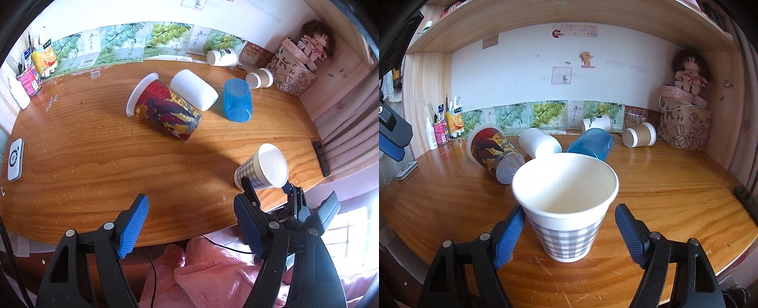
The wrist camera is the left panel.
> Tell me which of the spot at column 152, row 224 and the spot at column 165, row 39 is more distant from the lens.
The spot at column 165, row 39
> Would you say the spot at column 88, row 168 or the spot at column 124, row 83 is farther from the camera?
The spot at column 124, row 83
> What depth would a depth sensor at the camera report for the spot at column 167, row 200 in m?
0.223 m
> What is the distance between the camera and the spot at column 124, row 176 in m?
0.219 m
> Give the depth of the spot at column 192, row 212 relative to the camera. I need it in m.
0.226 m
